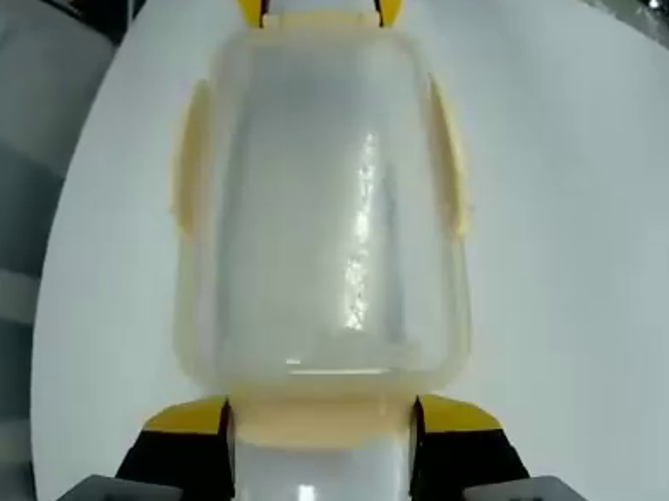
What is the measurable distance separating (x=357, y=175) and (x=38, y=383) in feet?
0.842

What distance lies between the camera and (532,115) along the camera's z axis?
28.8 centimetres

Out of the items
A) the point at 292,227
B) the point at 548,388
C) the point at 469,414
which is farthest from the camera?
the point at 548,388

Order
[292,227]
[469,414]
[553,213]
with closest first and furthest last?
[469,414] < [292,227] < [553,213]

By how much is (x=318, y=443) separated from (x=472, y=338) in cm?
14.6

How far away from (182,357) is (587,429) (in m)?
0.294

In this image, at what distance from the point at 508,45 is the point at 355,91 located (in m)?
0.254

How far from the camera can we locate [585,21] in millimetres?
384

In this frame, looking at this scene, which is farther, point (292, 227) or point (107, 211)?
point (107, 211)

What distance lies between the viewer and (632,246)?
0.846 feet

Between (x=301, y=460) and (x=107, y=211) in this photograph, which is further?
(x=107, y=211)

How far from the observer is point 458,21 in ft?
1.064

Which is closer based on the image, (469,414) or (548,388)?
(469,414)

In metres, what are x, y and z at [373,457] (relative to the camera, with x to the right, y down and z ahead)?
(0.024, 0.125, 0.193)

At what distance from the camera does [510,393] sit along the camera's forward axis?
21.1 centimetres

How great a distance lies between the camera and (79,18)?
0.228 metres

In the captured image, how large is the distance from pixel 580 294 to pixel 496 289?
0.082 m

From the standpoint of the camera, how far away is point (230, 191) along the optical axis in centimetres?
18.7

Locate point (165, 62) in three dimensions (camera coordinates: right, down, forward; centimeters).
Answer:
(-15.2, -16.8, 27.0)

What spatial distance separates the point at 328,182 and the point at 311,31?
0.084 metres

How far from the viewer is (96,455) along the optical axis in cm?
17.1

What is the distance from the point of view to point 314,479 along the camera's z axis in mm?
186

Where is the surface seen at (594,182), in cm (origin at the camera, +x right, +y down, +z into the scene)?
(24.5, -5.8, 27.3)
